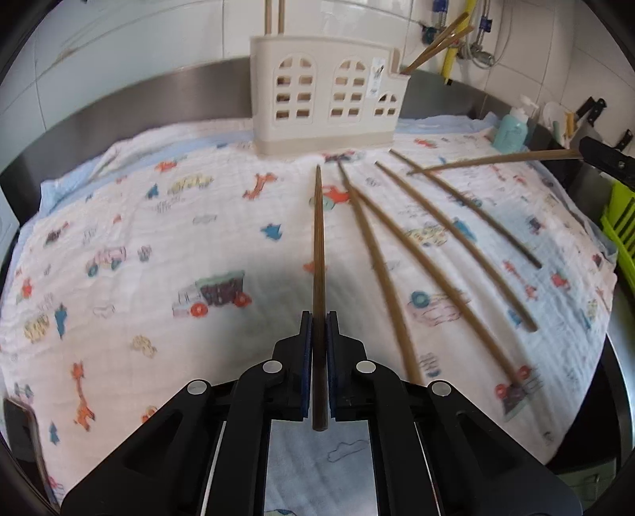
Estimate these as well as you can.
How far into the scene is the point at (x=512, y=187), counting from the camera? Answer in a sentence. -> In this image, the depth of the point at (x=512, y=187) is roughly 29.3 cm.
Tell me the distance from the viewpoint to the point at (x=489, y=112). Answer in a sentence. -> The image puts the point at (x=489, y=112) at a depth of 44.8 cm.
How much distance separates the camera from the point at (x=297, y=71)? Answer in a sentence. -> The camera sees the point at (x=297, y=71) at a depth of 18.7 cm.
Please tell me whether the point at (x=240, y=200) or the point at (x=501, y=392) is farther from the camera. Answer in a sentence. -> Comparing the point at (x=240, y=200) with the point at (x=501, y=392), the object at greater depth is the point at (x=240, y=200).
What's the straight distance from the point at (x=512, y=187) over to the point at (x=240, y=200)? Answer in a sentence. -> Between the point at (x=512, y=187) and the point at (x=240, y=200), the distance is 39.4 cm.
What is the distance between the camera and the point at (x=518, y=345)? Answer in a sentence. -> From the lens, the point at (x=518, y=345) is about 13.1 cm away.
